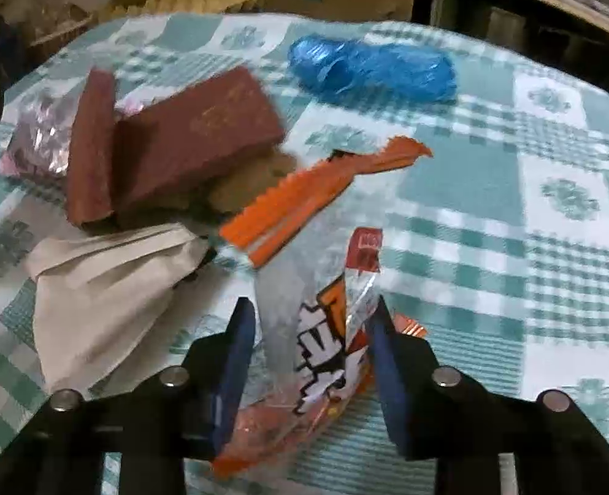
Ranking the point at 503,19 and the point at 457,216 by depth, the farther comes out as the point at 503,19.
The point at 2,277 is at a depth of 6.4 inches.
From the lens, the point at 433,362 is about 3.5 inches away.
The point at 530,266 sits 6.9 inches from the camera.
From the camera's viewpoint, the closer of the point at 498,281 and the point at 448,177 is the point at 498,281.
